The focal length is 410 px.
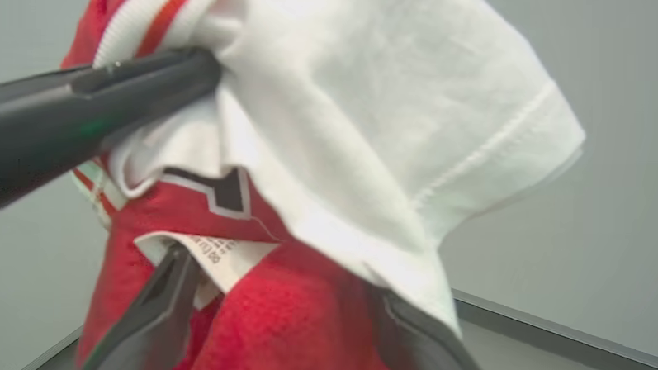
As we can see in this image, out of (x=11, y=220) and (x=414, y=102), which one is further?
(x=11, y=220)

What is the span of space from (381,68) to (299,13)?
25 mm

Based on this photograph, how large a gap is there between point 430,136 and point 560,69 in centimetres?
50.9

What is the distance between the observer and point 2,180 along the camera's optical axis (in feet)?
0.239

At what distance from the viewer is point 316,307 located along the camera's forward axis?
10.2cm

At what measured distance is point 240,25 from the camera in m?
0.094

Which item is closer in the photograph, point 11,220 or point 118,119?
point 118,119

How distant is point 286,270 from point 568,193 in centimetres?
58.0

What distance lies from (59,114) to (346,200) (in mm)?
64

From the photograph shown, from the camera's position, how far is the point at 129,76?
3.32 inches

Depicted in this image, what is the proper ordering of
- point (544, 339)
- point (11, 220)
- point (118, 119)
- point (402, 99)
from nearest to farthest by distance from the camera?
point (118, 119), point (402, 99), point (11, 220), point (544, 339)

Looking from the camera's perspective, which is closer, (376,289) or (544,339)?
(376,289)

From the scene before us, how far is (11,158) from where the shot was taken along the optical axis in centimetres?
7.3

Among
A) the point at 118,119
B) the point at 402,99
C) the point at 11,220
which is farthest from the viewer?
the point at 11,220

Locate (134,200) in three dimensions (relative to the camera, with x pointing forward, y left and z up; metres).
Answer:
(0.096, 0.049, -0.004)

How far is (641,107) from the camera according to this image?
0.516m

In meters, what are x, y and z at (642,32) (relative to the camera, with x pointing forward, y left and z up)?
(0.491, -0.333, 0.162)

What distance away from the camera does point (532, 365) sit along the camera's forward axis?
2.275ft

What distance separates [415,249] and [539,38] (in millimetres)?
526

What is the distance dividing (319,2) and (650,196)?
0.595 meters

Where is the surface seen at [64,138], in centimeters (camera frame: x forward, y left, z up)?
(7.7, 5.4, 1.0)

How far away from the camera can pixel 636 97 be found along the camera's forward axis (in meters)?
0.515

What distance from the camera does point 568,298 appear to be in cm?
64.0
